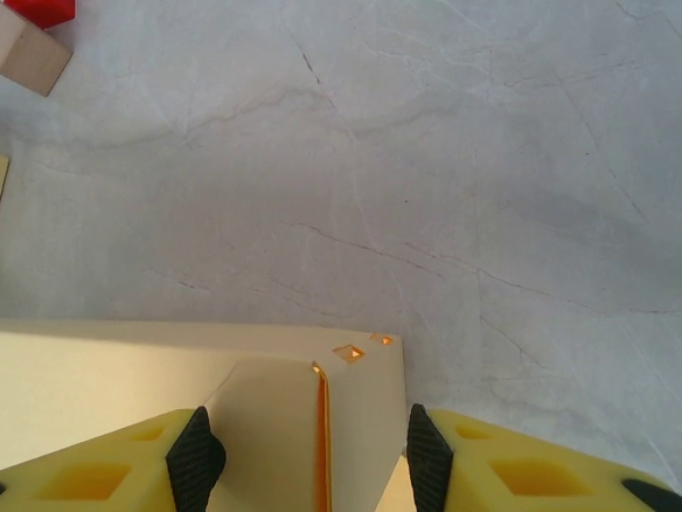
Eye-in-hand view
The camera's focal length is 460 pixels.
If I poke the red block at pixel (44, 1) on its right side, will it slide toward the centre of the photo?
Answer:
no
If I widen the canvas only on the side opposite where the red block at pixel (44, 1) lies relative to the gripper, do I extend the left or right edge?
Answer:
right
